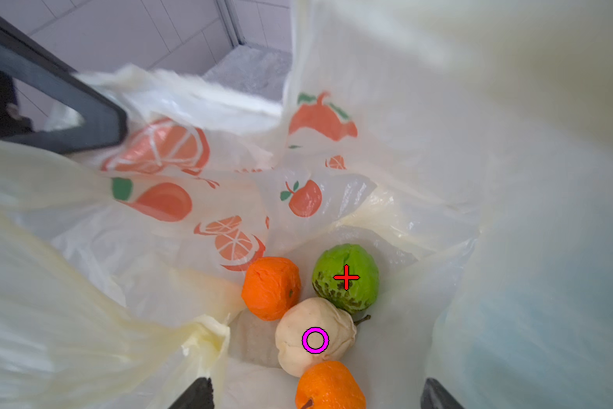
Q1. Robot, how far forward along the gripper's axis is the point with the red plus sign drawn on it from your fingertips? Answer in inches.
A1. About 6.2 inches.

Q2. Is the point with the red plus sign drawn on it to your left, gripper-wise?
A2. no

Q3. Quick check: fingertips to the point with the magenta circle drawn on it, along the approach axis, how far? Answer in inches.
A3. Something like 4.6 inches.

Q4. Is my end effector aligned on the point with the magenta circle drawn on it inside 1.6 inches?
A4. no

